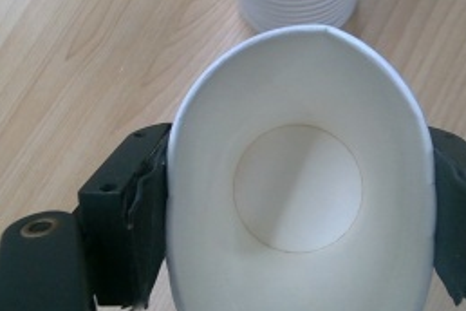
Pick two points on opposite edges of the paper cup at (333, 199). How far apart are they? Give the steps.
Actual span ≈ 6.1 cm
Edges: (168, 199), (434, 199)
Span in pixels = 434 − 168 = 266 px
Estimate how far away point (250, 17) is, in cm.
22.2
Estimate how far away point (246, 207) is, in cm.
12.4
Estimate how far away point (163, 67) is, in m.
0.237
